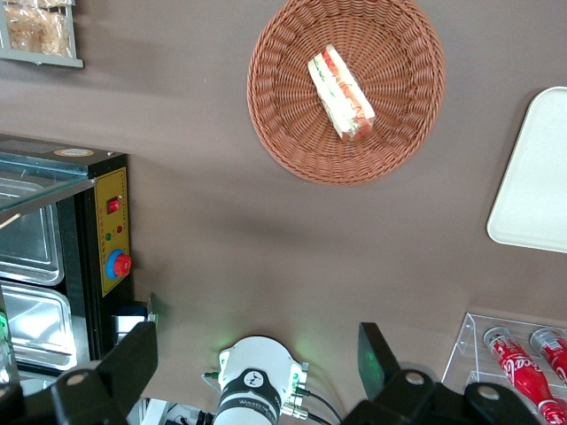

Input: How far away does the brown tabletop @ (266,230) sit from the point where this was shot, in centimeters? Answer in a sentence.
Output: Relative to the camera, the brown tabletop @ (266,230) sits at a depth of 67.0 centimetres.
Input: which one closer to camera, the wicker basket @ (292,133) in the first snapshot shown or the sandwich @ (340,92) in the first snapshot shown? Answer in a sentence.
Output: Looking at the wicker basket @ (292,133) in the first snapshot shown and the sandwich @ (340,92) in the first snapshot shown, the camera sits closer to the sandwich.
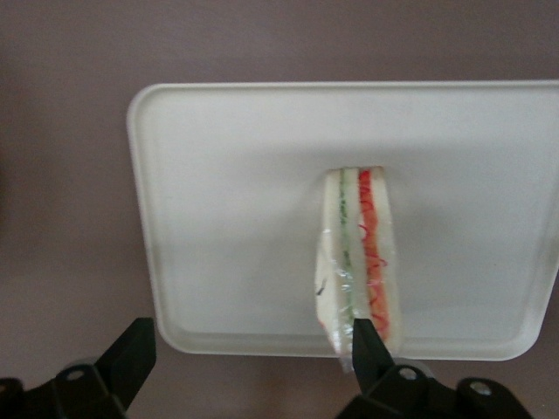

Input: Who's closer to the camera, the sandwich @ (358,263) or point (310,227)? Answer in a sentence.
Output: Of the two, the sandwich @ (358,263) and point (310,227), the one nearest the camera is the sandwich @ (358,263).
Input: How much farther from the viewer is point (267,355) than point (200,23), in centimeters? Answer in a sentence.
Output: The difference in camera distance, point (267,355) minus point (200,23), is 10.2 centimetres.
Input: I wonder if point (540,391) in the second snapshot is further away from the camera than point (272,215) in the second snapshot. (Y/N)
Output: Y.
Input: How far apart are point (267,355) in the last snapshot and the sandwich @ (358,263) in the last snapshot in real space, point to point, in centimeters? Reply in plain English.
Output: Straight-line distance, point (267,355) in the last snapshot to the sandwich @ (358,263) in the last snapshot: 17.7 centimetres.
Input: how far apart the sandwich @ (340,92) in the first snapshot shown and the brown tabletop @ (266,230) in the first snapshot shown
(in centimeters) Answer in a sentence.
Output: distance from the sandwich @ (340,92) in the first snapshot shown to the brown tabletop @ (266,230) in the first snapshot shown is roughly 29.7 centimetres
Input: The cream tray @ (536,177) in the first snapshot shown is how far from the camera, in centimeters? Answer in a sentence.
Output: The distance between the lens and the cream tray @ (536,177) in the first snapshot shown is 57.5 centimetres.
